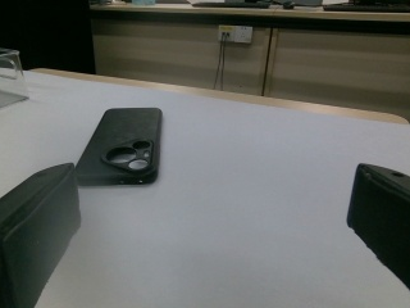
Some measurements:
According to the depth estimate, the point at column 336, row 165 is 286 mm from the camera.
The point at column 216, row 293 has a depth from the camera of 161 mm.
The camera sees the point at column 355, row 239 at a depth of 200 mm.
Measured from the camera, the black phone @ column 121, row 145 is 282 mm away.
